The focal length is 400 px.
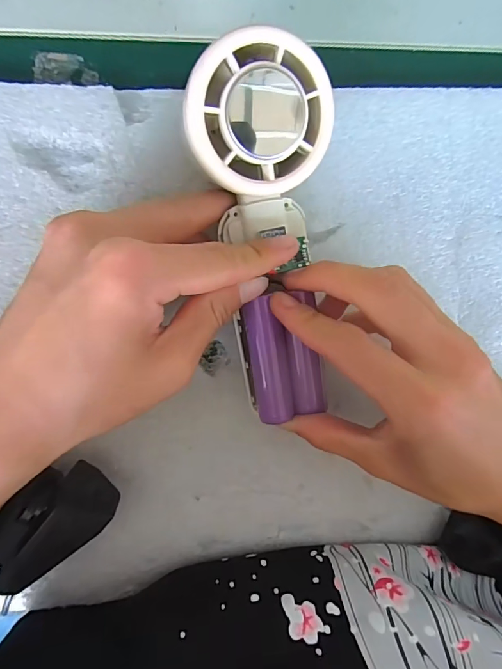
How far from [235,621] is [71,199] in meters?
0.217

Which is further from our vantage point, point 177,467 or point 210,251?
point 177,467

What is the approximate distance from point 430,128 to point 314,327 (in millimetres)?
131

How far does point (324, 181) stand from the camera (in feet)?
0.685

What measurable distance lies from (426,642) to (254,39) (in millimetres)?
253

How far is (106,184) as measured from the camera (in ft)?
0.645

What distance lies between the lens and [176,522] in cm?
22.4

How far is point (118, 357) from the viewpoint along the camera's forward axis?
13.6cm

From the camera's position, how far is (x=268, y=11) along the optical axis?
0.655 ft

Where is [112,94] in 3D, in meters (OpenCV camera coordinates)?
(-0.066, -0.114, 0.190)

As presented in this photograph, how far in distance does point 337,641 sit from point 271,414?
10.5 centimetres

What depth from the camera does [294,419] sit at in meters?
0.201

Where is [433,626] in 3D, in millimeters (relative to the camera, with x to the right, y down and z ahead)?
(82, 131, 179)

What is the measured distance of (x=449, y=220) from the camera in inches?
8.71

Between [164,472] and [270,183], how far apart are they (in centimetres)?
16.0

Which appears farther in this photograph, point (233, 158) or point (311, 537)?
point (311, 537)

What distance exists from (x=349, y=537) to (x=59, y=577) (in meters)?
0.169

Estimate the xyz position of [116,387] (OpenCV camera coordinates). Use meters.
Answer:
(-0.048, 0.019, 0.142)

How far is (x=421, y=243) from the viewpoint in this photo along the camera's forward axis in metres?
0.221

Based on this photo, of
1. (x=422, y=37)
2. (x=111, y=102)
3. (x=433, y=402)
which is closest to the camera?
(x=433, y=402)

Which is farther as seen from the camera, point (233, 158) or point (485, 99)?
point (485, 99)

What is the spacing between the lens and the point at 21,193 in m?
0.193

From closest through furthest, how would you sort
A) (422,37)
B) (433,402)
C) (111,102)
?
(433,402)
(111,102)
(422,37)
